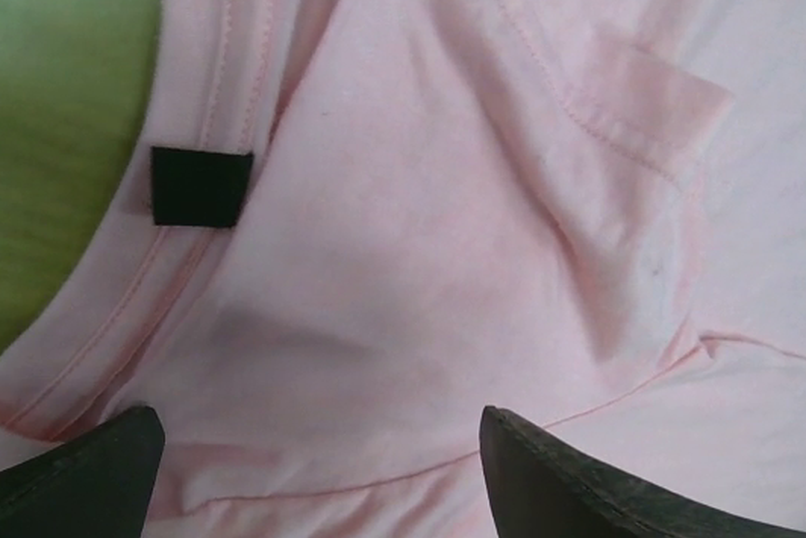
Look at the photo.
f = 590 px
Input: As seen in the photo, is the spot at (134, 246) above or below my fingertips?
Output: Above
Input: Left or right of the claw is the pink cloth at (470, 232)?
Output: Right
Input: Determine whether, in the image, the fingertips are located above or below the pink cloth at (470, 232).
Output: Below
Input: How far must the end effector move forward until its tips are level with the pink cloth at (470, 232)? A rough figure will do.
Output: 5cm
